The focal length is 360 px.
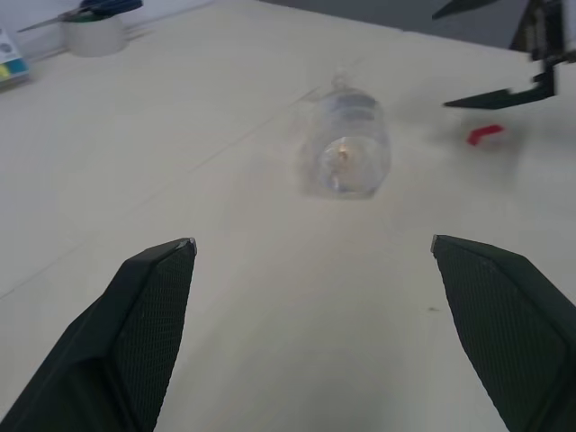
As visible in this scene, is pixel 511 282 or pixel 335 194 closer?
pixel 511 282

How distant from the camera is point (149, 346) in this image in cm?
6.9

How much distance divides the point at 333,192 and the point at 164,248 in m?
0.233

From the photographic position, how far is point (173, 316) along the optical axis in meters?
0.082

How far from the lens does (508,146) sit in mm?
355

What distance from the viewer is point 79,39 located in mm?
518

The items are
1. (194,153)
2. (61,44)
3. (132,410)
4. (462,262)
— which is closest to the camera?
(132,410)

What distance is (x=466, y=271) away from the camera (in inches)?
3.34

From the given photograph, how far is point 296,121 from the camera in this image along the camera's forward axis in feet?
1.306

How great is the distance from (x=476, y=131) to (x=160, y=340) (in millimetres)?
367

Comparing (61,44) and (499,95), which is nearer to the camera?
(499,95)

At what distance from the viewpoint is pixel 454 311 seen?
0.297 ft

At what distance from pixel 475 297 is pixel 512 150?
0.336 m

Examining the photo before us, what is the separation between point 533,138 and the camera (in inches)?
14.38

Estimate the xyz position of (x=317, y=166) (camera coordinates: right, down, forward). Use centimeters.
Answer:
(2.6, -4.7, 32.6)

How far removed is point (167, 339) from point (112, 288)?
1.8 cm

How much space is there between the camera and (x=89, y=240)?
10.47 inches

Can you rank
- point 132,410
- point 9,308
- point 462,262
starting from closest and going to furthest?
point 132,410
point 462,262
point 9,308

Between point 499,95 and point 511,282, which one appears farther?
point 499,95

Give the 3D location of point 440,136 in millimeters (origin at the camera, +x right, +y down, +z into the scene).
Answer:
(158, -85, 369)

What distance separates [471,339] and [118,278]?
0.079 meters

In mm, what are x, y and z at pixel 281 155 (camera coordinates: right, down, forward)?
(-8, -61, 349)
